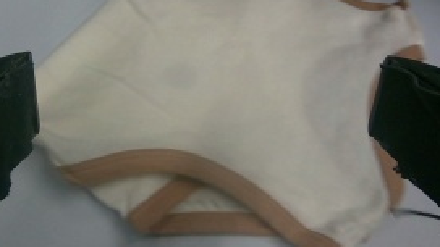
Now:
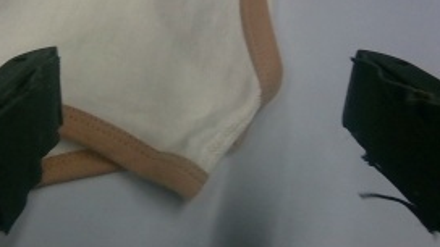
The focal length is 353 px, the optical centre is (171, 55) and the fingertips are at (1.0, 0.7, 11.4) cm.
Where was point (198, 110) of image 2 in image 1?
[339, 204]
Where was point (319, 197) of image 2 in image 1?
out of view
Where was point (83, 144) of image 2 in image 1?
[248, 208]
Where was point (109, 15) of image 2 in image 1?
[270, 110]
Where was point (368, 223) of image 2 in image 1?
out of view
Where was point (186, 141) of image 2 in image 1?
[334, 228]
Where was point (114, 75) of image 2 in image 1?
[275, 160]
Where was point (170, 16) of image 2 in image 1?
[317, 123]
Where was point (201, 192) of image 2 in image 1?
out of view
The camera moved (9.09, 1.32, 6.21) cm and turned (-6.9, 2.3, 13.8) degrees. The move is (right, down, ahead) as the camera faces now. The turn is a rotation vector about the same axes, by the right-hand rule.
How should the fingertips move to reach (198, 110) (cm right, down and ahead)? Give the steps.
Same point in image 1: (339, 204)
Lens distortion: small
With the camera's turn undone = (339, 204) rotated by (6.9, -2.3, -13.8) degrees = (340, 115)
Disparity in x = 340 - 198 = 142 px
Pixels from centre = 340 - 171 = 169 px
Depth = (focal length · move right - pixels from centre · move ahead) / disparity = (353 · 9.09 - 169 · 6.21) / 142 = (3208.77 - 1049.49) / 142 = 2159.28 / 142 = 15.2 cm
Right of the camera = (x - centre x) · depth / focal length = (198 - 171) · 15.2 / 353 = 1.2 cm
Down from the camera = (y - centre y) · depth / focal length = (110 - 55) · 15.2 / 353 = 2.4 cm
Offset = (right, down, depth) - fingertips = (1.2, 2.4, 15.2) - (1.0, 0.7, 11.4) = (0.2, 1.7, 3.8) cm
If I closed now, would that point be between the fingertips? no
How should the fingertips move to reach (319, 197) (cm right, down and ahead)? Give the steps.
Same point in image 1: out of view, so can't triangulate
Depth ≈ 13.0 cm
Right of the camera = (x - centre x) · depth / focal length = (319 - 171) · 13.0 / 353 = 5.5 cm
Down from the camera = (y - centre y) · depth / focal length = (197 - 55) · 13.0 / 353 = 5.2 cm
Offset = (right, down, depth) - fingertips = (5.5, 5.2, 13.0) - (1.0, 0.7, 11.4) = (4.5, 4.5, 1.6) cm
If I closed now, would that point be between the fingertips? no
